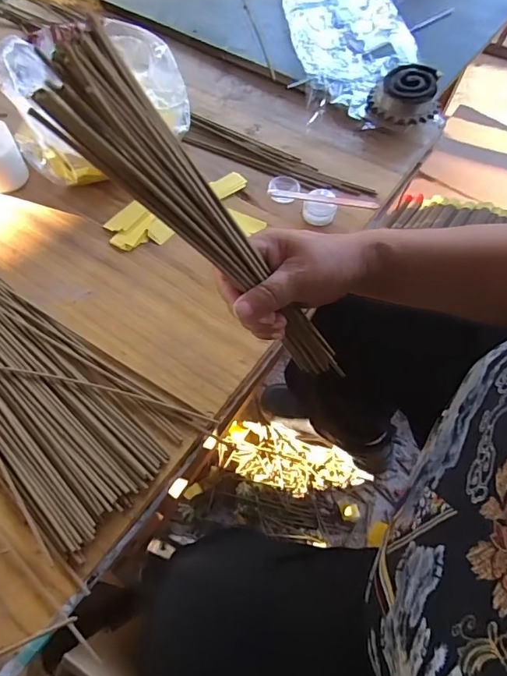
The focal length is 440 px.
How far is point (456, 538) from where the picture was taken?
23.9cm

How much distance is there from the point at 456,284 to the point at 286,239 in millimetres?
145

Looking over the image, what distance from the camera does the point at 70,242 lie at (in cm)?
49.3

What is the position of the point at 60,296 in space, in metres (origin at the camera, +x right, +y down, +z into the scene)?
(-0.208, -0.044, 0.457)

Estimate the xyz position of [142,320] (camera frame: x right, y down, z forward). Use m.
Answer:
(-0.117, -0.019, 0.452)

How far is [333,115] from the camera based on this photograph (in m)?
0.589

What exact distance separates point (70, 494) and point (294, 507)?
1.639ft

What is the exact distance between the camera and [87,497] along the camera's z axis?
1.183 feet

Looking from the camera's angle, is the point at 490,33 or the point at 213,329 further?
the point at 490,33

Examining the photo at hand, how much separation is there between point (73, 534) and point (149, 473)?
0.243ft

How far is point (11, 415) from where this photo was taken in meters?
0.388

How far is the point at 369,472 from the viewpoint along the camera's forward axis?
32.20 inches

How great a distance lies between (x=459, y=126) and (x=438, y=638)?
1.293 meters

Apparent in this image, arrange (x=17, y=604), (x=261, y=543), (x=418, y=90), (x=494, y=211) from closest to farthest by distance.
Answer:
(x=17, y=604) < (x=261, y=543) < (x=418, y=90) < (x=494, y=211)

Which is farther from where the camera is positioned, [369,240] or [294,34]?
[294,34]

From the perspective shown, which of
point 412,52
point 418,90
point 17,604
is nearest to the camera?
point 17,604

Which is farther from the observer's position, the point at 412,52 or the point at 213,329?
the point at 412,52

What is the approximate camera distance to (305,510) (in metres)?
0.780

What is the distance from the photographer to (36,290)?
456 millimetres

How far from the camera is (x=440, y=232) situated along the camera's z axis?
0.358 meters

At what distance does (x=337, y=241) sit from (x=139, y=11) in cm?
63.9

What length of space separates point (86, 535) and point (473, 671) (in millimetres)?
274

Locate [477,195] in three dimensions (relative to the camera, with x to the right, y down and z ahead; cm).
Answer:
(54.4, -35.1, 114.4)
